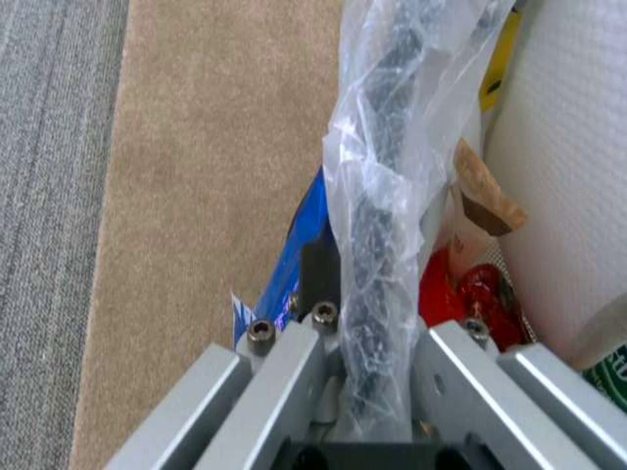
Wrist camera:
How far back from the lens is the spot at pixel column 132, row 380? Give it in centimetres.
39.6 cm from the camera.
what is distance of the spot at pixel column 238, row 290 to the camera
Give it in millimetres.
Its depth is about 446 mm.
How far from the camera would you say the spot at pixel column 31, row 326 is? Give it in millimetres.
The depth is 395 mm.
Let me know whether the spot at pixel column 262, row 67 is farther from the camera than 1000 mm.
No
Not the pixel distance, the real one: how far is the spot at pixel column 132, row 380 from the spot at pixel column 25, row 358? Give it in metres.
0.127 m
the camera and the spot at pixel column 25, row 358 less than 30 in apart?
Yes
